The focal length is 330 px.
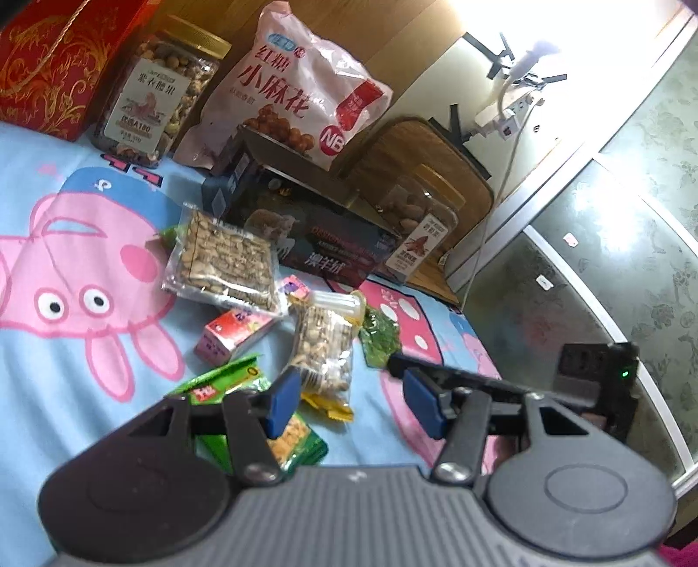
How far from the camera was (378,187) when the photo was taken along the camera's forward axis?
0.54 m

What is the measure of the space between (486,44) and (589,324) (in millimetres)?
573

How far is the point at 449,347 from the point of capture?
0.47m

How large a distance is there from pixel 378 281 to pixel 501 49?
19.24 inches

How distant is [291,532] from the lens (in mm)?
44

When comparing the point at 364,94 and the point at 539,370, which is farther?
the point at 539,370

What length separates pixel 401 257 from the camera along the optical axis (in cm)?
46.9

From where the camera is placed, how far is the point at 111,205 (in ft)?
0.65

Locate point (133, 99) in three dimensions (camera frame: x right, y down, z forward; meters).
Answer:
(-0.213, -0.192, 0.211)

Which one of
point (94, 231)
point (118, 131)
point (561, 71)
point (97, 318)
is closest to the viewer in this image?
point (97, 318)

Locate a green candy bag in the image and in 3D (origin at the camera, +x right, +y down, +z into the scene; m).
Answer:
[380, 338], at (0.025, 0.040, 0.334)

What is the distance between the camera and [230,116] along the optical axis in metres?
0.32

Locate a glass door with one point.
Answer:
(611, 262)

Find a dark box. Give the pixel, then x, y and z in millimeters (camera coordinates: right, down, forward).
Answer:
[306, 223], at (-47, -72, 297)

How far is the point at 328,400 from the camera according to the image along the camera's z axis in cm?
21.1

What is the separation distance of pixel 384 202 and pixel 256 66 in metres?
0.28

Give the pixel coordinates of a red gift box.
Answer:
(57,61)

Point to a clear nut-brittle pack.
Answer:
(223,262)

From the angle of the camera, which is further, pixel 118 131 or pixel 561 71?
pixel 561 71

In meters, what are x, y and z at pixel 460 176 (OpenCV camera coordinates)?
(0.207, -0.244, 0.588)

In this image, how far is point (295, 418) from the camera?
175 millimetres

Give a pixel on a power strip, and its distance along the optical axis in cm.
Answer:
(502, 118), 45.4 cm

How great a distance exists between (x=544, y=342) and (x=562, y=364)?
16.62 inches
